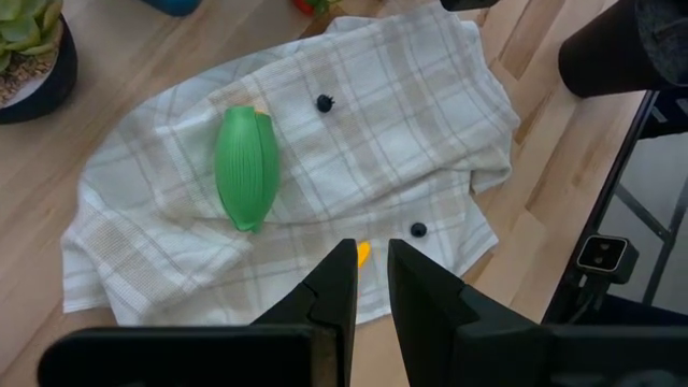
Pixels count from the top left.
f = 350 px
- Will the fingertips go beyond the white checked towel at <388, 159> if the gripper is pushed forward 100 mm?
= No
- Which way across the photo must the green pod at <247, 151> be dragged so that it reaches the white checked towel at <388, 159>? Answer right or left.
= right
